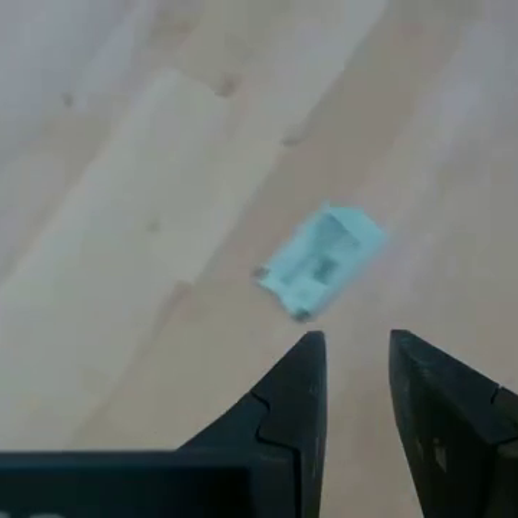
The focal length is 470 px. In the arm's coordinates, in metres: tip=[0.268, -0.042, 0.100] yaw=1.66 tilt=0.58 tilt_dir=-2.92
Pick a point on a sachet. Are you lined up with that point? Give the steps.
Sachet: pixel (318, 265)
Spot straight below the gripper: (354, 358)
Error right in the image ≈ -0.016 m
Error up in the image ≈ 0.045 m
Image right, in the arm's axes = (cos(yaw), sin(yaw)) = (cos(1.66), sin(1.66)) = (-0.089, 0.996)
Image up, in the arm's axes = (-sin(yaw), cos(yaw)) = (-0.996, -0.089)
Move = error right · image right + error up · image up = -0.016 · (-0.089, 0.996) + 0.045 · (-0.996, -0.089) = (-0.043, -0.020) m
Target = tip + move = (0.268, -0.042) + (-0.043, -0.020) = (0.225, -0.062) m
Length of the move = √((-0.043)² + (-0.020)²) = 0.047 m
Lined up (within 0.02 m)? 0.047 ≥ 0.02, so no
